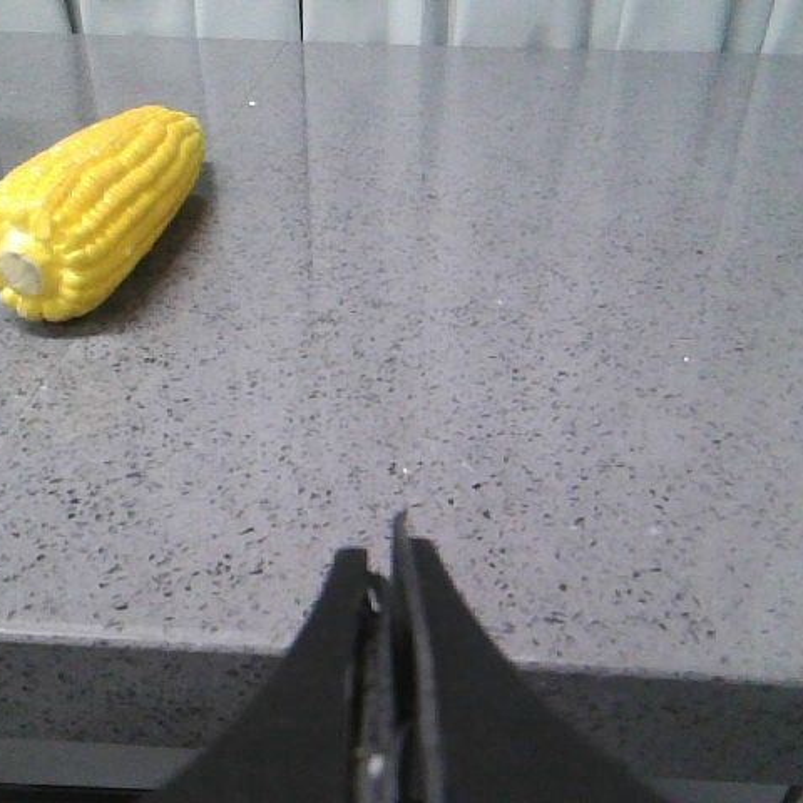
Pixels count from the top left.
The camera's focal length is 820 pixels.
Prompt: How far must I push the gripper forward so the fingertips line up with the corn near <62, 230>, in millimetres? Roughly is fine.
Response: 171 millimetres

Prompt: If I wanted my jaws lined up with the corn near <62, 230>, how far would I slide sideways, in millimetres? Roughly is fine.
Response: left by 104 millimetres

Prompt: On the wrist camera, does the arm need to shift up or down to be pointed dead at the corn near <62, 230>?
Response: up

